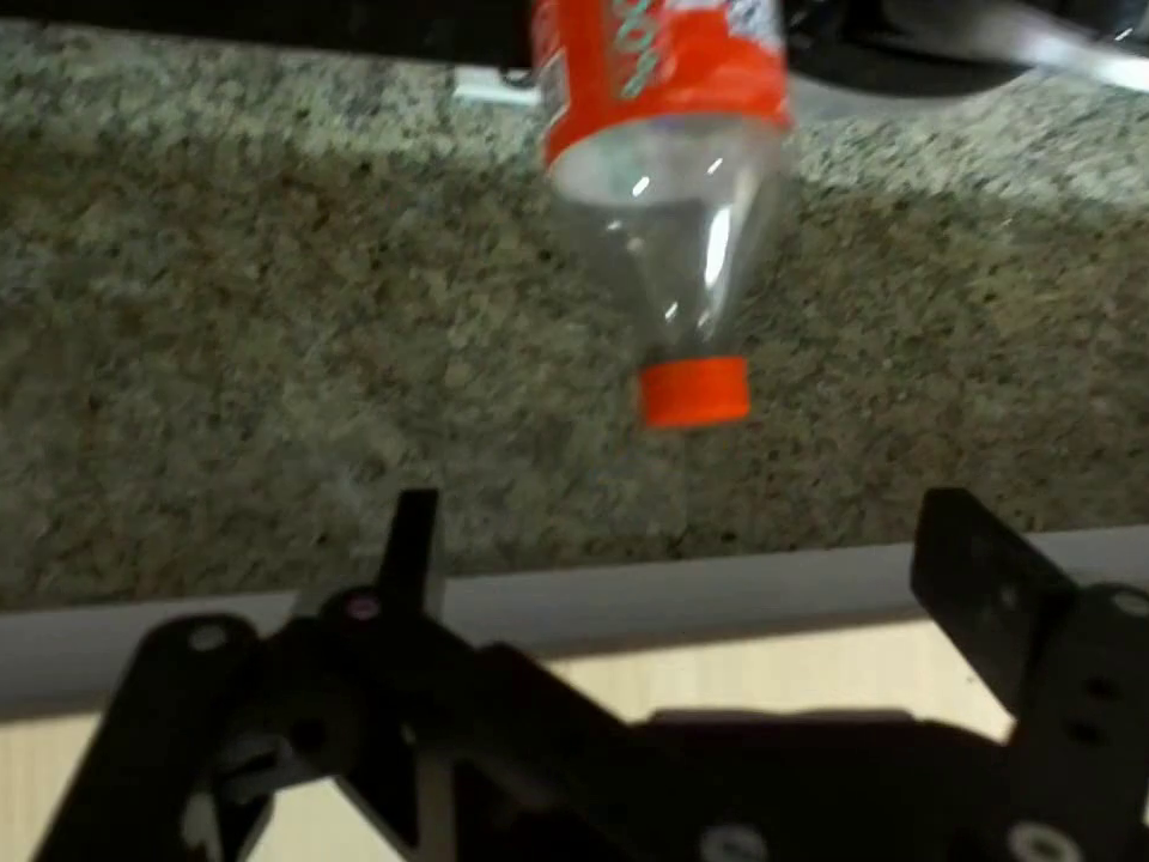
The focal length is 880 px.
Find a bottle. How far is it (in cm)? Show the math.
Pixel: (675, 181)
Edge pixels: (560, 213), (777, 213)
Size in the image = 777 - 560 = 217 px
Physical size: about 6.1 cm
Depth = focal length * physical size / size in the image = 880 * 6.1 / 217 = 24.7 cm
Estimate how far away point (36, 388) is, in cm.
47.4
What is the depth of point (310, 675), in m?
0.11
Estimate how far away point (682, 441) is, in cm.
59.4
